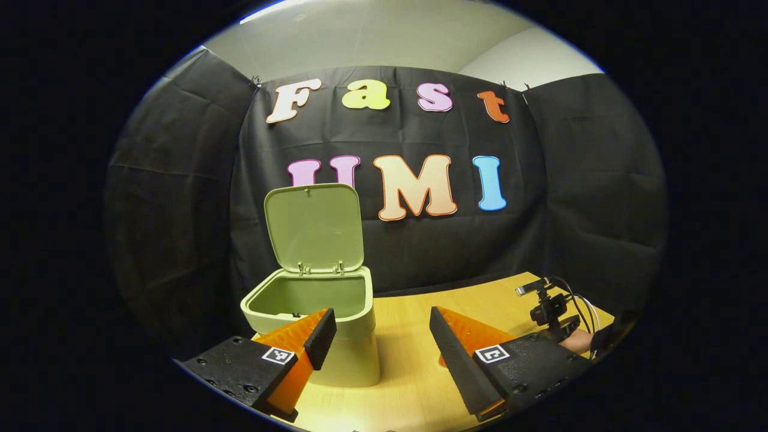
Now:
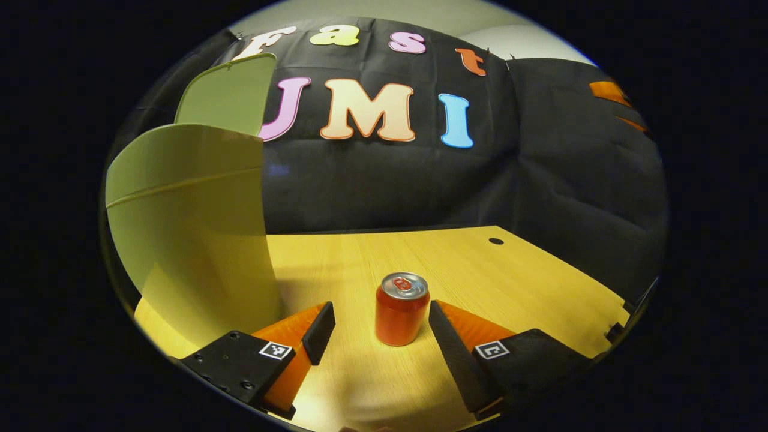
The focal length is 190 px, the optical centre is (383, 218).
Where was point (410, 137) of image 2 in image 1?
[453, 209]
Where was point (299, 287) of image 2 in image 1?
[384, 341]
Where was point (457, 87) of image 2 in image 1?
[487, 145]
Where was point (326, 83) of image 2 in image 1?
[374, 161]
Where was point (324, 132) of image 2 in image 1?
[382, 215]
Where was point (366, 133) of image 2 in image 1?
[416, 212]
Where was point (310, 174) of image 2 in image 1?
[374, 248]
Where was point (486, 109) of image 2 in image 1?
[514, 162]
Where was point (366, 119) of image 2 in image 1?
[415, 197]
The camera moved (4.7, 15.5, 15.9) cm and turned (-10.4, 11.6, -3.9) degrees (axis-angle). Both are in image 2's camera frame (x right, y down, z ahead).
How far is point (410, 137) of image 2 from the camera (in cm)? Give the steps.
Same point in image 1: (453, 209)
Lens distortion: too large to triangulate
Estimated depth ≈ 61.4 cm
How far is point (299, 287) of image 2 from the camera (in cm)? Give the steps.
Same point in image 1: (384, 341)
Lens distortion: too large to triangulate
Estimated depth ≈ 30.6 cm
